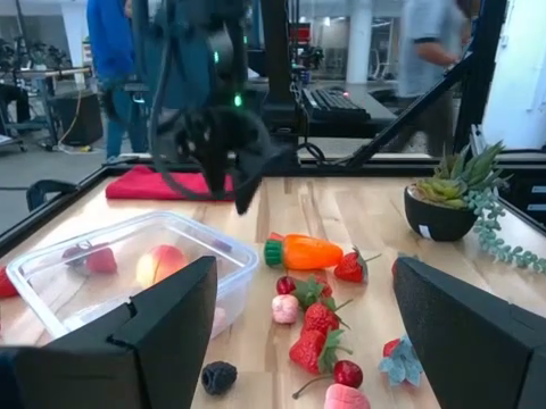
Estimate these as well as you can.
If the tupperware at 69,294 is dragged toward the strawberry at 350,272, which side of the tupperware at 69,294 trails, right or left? left
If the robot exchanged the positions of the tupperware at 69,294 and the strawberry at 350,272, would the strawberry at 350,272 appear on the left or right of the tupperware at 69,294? left
